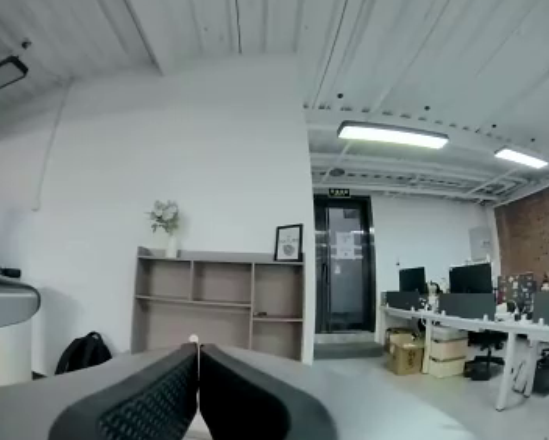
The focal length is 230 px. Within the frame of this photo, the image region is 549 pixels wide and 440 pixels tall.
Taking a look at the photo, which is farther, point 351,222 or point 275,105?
point 351,222

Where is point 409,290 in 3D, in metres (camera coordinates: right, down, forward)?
(2.073, 1.022, 3.486)

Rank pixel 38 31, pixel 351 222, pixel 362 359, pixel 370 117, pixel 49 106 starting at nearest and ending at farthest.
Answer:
pixel 38 31
pixel 49 106
pixel 370 117
pixel 362 359
pixel 351 222

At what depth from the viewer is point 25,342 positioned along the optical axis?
2.559 feet

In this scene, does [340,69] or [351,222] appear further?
[351,222]

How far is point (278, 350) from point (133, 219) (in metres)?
1.167

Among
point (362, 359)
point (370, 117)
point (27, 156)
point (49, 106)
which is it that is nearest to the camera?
point (27, 156)

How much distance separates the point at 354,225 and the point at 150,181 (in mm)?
3852

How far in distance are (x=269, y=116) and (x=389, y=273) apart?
3.775 meters

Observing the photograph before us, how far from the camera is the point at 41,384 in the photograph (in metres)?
0.039

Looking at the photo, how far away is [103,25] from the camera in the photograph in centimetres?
114.6

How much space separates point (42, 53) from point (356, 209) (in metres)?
4.942

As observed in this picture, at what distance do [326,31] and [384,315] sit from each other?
13.808 ft

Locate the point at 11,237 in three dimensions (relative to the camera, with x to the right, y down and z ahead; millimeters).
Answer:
(-2010, 133, 1094)

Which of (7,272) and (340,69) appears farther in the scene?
(340,69)

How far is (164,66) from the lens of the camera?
4.827ft

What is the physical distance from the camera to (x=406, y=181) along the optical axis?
4354 millimetres

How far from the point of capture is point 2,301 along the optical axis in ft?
0.272

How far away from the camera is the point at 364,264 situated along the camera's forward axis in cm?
432.9

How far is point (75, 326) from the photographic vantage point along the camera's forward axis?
3.479ft

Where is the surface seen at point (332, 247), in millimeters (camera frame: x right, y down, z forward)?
(1046, 476, 4328)

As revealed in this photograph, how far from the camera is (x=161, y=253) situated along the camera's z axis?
4.104ft

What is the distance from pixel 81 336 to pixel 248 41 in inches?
97.25
